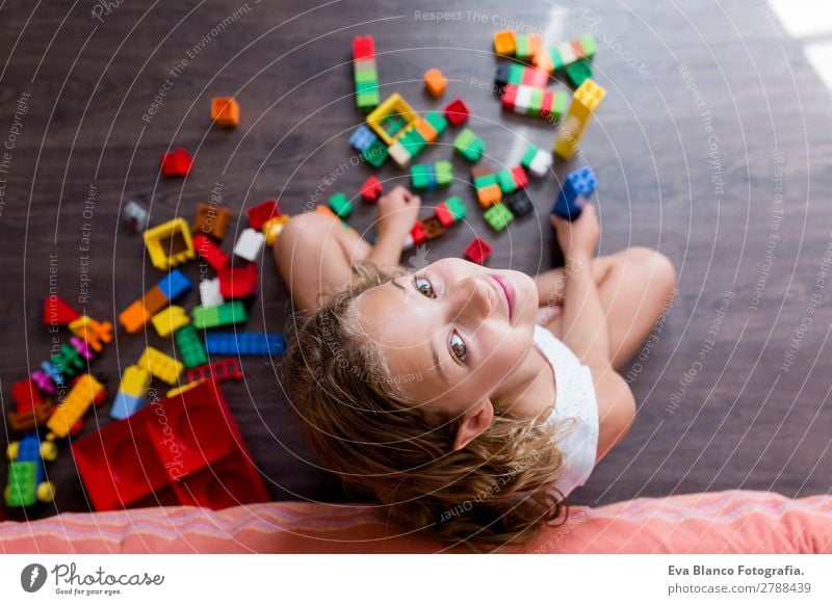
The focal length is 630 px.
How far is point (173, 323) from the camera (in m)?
0.753
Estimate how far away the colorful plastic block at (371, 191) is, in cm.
75.2
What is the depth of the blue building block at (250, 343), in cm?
75.5
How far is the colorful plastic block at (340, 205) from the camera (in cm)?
75.3
